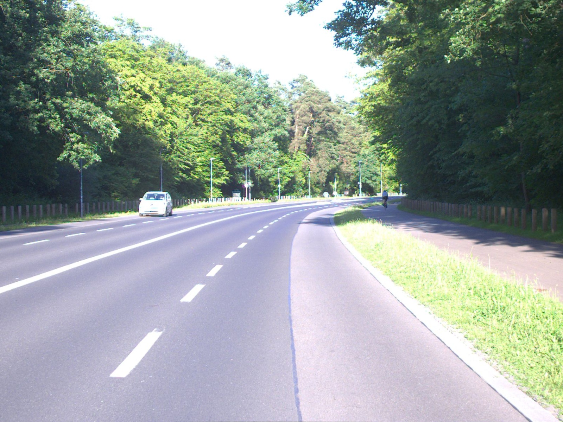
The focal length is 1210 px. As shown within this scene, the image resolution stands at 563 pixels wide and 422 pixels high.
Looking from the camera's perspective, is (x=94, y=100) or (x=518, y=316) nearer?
(x=518, y=316)

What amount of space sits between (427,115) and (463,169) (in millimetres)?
3522

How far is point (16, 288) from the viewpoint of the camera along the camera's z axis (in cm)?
1822

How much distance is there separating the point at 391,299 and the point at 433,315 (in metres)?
2.21

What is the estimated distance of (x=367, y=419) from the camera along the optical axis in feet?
26.6

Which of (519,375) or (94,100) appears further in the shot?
(94,100)

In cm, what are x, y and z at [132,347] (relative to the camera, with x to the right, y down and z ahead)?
(-142, 129, 1150)

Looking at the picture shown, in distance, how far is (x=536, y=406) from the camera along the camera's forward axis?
28.5 ft

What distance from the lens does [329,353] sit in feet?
36.6

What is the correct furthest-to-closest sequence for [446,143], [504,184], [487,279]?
[446,143] → [504,184] → [487,279]

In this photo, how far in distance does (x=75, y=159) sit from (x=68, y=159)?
0.46m

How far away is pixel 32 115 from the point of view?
197 feet

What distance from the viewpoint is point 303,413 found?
27.0ft

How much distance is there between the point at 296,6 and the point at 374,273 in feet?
53.6

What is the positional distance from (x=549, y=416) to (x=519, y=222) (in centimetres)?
3682

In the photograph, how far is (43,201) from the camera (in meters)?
70.6

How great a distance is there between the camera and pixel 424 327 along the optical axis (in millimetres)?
13510

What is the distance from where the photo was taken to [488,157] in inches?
2180

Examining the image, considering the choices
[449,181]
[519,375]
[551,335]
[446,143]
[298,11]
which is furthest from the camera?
[446,143]

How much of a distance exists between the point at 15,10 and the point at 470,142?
84.3ft

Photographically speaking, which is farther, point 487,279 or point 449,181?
point 449,181

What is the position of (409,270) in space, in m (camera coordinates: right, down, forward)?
(2.36, 1.10, 22.20)

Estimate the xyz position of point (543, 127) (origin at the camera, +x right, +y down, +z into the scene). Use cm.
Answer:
(846, -269, 3901)
